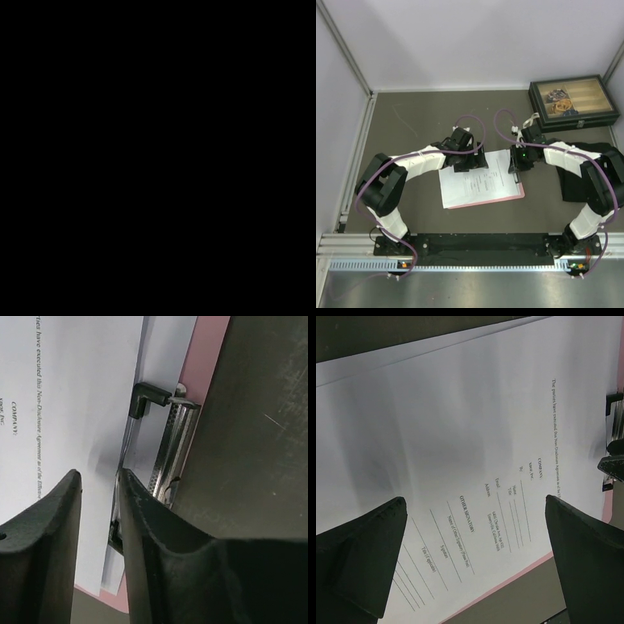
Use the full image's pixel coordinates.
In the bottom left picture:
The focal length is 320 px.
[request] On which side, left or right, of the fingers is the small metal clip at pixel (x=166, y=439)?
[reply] To grasp the small metal clip at pixel (x=166, y=439), the jaws have to slide right.
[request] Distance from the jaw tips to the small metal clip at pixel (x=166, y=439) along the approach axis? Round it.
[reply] To be level with the small metal clip at pixel (x=166, y=439), the gripper must still advance 1 centimeter.
